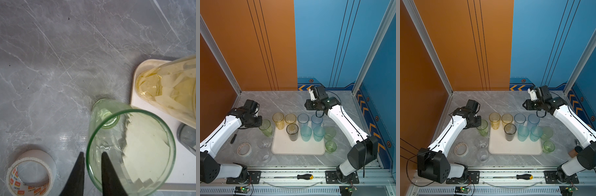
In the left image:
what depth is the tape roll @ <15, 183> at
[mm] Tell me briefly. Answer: Seen from the camera, the tape roll @ <15, 183> lies at a depth of 224 mm.
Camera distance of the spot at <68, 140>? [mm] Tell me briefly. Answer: In camera coordinates, the spot at <68, 140> has a depth of 237 mm.
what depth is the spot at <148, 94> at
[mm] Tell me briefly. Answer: The spot at <148, 94> lies at roughly 190 mm from the camera.
